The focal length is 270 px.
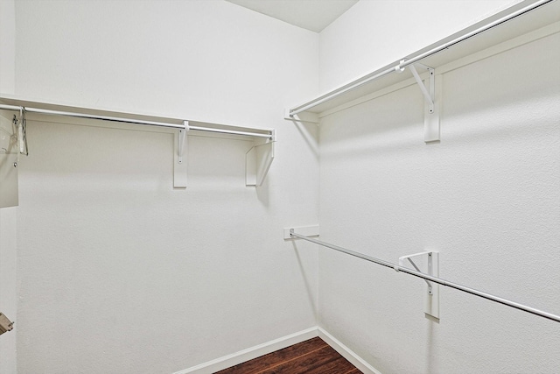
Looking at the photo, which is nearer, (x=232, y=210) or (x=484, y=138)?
(x=484, y=138)

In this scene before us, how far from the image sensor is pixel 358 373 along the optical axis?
169 centimetres

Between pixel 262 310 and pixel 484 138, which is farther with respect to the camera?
pixel 262 310

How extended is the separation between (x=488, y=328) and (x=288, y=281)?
1194 millimetres

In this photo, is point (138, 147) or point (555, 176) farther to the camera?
point (138, 147)

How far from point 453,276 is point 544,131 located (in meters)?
0.69

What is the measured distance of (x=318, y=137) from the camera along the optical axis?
2.13 m

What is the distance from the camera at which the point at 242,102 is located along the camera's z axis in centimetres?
184

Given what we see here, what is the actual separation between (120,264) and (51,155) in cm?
66

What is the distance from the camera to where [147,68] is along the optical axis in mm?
1561

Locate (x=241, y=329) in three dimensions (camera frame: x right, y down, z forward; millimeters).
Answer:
(-263, 964, 1827)

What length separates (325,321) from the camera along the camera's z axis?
80.8 inches

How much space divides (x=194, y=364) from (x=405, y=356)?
1.25m

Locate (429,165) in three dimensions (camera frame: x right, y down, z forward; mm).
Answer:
(752, -110, 1362)

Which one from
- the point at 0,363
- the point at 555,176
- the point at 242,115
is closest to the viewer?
the point at 555,176

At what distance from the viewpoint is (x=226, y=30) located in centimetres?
179

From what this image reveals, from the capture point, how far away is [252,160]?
1881mm

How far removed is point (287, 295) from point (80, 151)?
1.59 meters

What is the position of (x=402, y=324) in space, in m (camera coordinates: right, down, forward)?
(0.67, 0.75, 1.49)

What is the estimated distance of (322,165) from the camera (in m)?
2.10

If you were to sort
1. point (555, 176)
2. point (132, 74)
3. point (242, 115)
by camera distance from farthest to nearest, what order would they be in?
1. point (242, 115)
2. point (132, 74)
3. point (555, 176)

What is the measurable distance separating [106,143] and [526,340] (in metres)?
2.10

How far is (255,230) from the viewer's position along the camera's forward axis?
6.16ft
